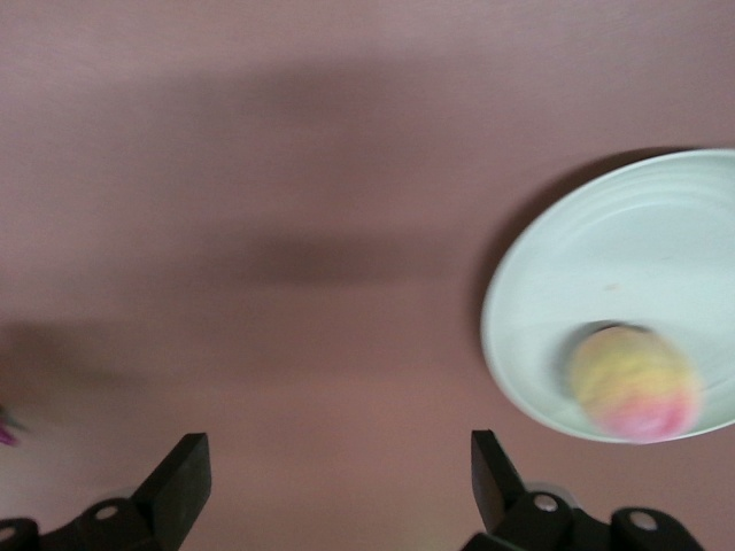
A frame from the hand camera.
please estimate depth for the surface at (x=438, y=234)
Measure in centimeters. Reply in plain English. -> Estimated at 30.5 cm.
please estimate depth for the surface at (x=547, y=44)
Measure in centimeters. Reply in plain English. -> Estimated at 24.5 cm.
please estimate depth for the surface at (x=67, y=30)
Measure in centimeters. Reply in plain English. -> Estimated at 27.1 cm.
please estimate depth for the surface at (x=289, y=501)
Measure in centimeters. Reply in plain English. -> Estimated at 46.0 cm.
please estimate depth for the surface at (x=714, y=462)
Measure in centimeters. Reply in plain English. -> Estimated at 37.1 cm.
please estimate depth for the surface at (x=141, y=424)
Measure in centimeters. Reply in plain English. -> Estimated at 43.1 cm.
please estimate depth for the surface at (x=524, y=22)
Measure in centimeters. Reply in plain English. -> Estimated at 24.2 cm.
Please estimate how far the surface at (x=67, y=30) lies from the surface at (x=547, y=44). Measure in centimeters. Reply in plain English. -> Best guess: 28.7 cm.
